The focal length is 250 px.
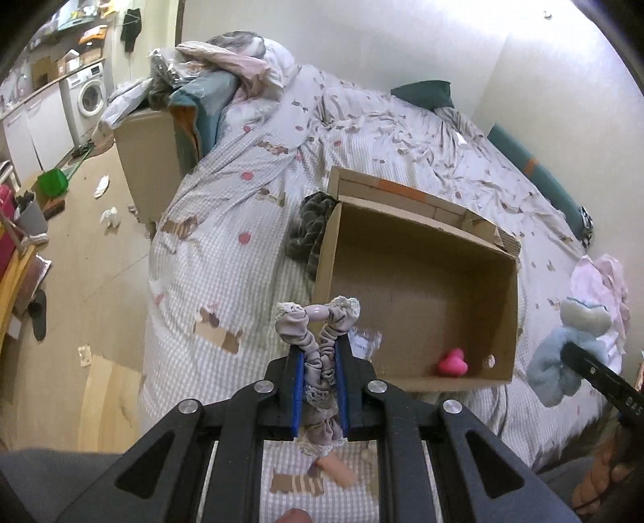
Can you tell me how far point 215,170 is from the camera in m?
0.44

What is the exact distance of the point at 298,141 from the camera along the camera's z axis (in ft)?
1.89

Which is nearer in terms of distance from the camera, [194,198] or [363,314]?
[363,314]

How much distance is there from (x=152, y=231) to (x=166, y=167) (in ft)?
1.31

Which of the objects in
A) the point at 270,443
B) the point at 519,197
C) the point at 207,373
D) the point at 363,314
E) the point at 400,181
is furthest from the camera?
the point at 519,197

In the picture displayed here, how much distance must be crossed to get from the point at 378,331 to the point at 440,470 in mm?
285

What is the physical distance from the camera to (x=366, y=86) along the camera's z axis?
1.23m

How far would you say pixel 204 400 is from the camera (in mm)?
241

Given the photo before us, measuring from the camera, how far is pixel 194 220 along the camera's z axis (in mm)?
403

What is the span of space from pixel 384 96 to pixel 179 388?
154.2 cm

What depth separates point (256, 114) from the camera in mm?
497

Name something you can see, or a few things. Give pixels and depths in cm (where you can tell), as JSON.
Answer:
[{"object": "little clear packet", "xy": [364, 342]}, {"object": "bed", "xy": [226, 225], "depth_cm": 39.5}, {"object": "pink cloth", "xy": [600, 282]}, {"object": "pink heart toy", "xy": [453, 363], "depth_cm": 30.4}, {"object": "cardboard box", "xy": [423, 290], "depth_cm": 35.9}, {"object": "small doll", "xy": [322, 346], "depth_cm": 11.4}]

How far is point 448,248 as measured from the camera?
30.5 cm

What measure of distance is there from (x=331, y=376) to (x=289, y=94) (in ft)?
2.81

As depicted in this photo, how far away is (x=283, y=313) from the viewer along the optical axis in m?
0.10

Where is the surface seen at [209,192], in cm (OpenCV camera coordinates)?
(-21.0, -15.5, 42.2)

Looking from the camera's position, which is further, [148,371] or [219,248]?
[219,248]

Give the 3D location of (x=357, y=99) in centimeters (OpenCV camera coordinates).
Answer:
(16.7, -76.3, 87.9)
